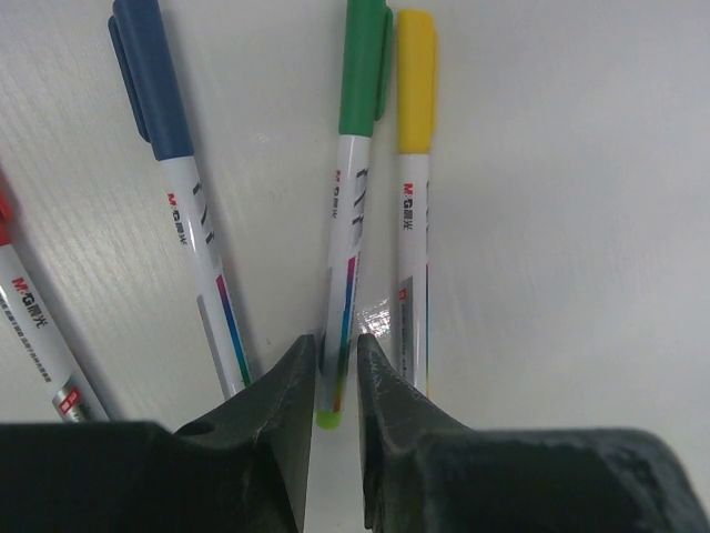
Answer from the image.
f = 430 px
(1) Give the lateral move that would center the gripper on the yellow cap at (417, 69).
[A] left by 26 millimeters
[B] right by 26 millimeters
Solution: [B] right by 26 millimeters
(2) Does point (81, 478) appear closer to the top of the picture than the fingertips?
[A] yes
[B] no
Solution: [B] no
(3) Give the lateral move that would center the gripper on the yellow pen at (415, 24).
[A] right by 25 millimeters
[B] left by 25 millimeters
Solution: [A] right by 25 millimeters
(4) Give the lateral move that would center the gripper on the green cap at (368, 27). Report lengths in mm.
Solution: right by 11 millimeters
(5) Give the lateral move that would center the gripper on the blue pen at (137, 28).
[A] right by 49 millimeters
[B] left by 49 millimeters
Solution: [B] left by 49 millimeters
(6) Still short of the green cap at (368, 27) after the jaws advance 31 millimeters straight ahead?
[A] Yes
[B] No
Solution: [A] Yes
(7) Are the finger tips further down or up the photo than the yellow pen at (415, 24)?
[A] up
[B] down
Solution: [B] down
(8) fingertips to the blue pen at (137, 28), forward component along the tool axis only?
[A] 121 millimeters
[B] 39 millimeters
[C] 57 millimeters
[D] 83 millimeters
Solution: [B] 39 millimeters
